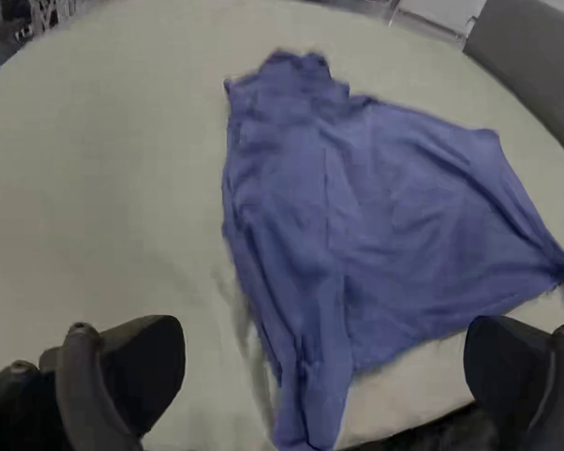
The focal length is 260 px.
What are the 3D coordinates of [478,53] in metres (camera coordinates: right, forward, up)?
(1.041, 0.934, 0.911)

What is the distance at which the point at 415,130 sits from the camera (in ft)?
1.194

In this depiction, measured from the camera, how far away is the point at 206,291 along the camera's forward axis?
21.9cm

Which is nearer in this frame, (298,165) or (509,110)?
(298,165)

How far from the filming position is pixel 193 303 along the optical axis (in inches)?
8.35

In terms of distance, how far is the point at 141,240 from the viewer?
0.231 m

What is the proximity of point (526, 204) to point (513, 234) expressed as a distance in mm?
84

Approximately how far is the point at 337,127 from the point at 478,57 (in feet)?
4.455

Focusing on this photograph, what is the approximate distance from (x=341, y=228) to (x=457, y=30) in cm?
892.1

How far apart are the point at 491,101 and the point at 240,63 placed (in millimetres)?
803

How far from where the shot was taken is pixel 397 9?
487.5 centimetres

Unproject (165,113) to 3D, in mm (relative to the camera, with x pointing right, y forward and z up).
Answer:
(-168, 328, 150)

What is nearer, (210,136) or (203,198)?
(203,198)

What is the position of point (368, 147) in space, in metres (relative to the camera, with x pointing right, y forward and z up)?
(0.117, 0.335, 0.107)

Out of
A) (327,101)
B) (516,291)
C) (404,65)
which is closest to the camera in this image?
(516,291)

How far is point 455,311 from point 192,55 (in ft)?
1.960

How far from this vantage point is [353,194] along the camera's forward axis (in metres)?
0.289

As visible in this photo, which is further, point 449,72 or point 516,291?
point 449,72

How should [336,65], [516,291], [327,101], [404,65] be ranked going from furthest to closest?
1. [404,65]
2. [336,65]
3. [327,101]
4. [516,291]

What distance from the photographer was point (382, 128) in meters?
0.361

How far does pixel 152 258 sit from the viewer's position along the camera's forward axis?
0.733ft

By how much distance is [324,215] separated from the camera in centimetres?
26.8

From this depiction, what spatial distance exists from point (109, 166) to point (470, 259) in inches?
17.20
